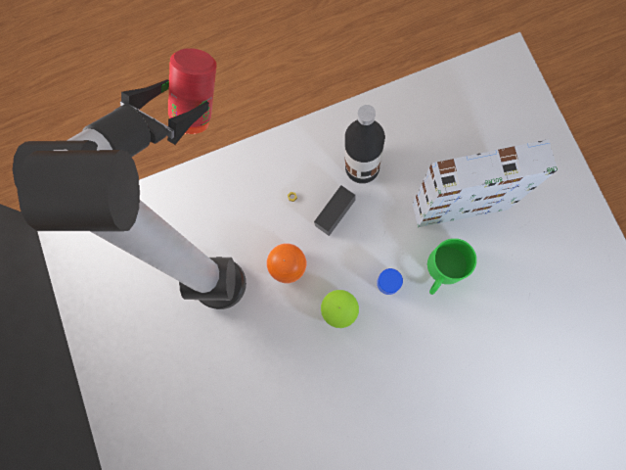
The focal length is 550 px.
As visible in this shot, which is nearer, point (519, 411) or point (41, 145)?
point (41, 145)

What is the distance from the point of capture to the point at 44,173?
0.529m

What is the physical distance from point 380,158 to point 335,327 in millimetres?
351

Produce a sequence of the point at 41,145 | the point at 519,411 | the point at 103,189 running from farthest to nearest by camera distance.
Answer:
the point at 519,411
the point at 41,145
the point at 103,189

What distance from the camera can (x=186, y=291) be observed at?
3.441 ft

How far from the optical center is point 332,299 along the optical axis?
1110 mm

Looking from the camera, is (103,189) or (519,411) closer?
(103,189)

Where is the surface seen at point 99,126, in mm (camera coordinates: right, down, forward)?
(-309, -156, 785)

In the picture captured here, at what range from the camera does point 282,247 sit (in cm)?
113.5

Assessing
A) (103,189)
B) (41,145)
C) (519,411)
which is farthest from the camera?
(519,411)

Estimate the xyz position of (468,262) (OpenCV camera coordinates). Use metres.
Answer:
(0.318, 0.057, 1.149)

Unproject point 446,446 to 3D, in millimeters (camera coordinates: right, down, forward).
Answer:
(265, 419, 1109)

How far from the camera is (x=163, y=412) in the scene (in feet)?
3.789

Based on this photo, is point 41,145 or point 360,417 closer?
point 41,145

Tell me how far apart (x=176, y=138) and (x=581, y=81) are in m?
1.598

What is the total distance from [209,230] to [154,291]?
181 mm

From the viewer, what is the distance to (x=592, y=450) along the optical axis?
1092 millimetres

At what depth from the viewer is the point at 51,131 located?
203.2 cm

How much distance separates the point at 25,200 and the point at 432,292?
786mm

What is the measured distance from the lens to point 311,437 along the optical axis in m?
1.128

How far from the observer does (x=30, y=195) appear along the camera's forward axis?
1.732 feet

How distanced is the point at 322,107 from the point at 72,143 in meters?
1.337

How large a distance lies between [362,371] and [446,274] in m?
0.267
